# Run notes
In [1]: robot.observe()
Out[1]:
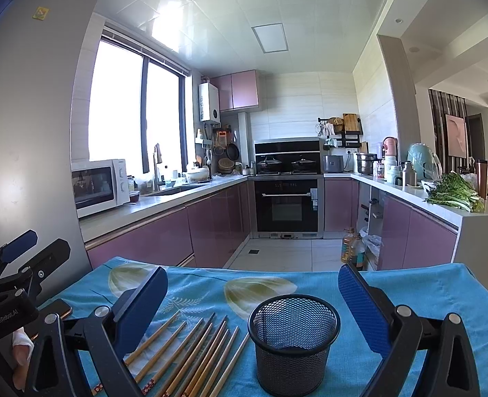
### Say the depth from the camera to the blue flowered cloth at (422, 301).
~0.23 metres

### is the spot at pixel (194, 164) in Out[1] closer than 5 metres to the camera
Yes

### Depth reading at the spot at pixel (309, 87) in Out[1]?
~2.63 metres

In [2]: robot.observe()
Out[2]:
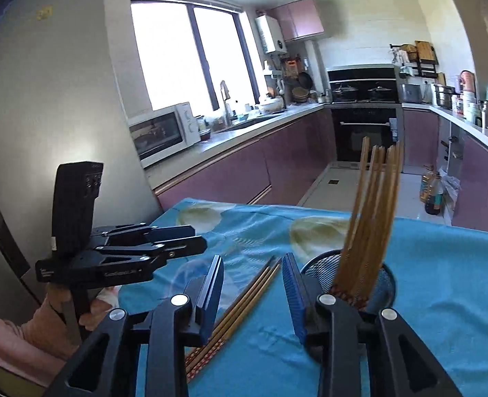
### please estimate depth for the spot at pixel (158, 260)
~0.16 metres

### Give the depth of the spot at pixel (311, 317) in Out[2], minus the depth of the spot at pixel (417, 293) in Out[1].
-0.19 metres

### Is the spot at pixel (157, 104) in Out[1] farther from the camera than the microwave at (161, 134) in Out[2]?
Yes

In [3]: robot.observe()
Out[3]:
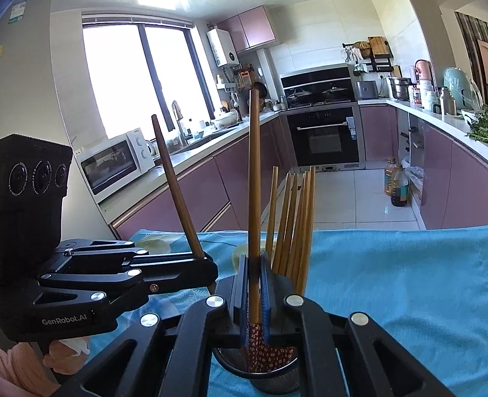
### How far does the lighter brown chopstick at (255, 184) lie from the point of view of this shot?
~0.13 metres

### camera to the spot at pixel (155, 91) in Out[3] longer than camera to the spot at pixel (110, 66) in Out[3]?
Yes

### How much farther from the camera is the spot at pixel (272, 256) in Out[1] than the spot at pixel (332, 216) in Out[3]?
0.50 metres

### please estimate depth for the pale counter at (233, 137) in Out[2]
~1.03 metres

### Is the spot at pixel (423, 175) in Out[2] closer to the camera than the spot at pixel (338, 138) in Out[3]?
Yes

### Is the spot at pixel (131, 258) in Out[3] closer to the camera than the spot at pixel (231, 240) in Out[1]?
Yes

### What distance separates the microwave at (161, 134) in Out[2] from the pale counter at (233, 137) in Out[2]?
~0.36 metres

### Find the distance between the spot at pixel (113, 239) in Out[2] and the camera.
~0.18 metres

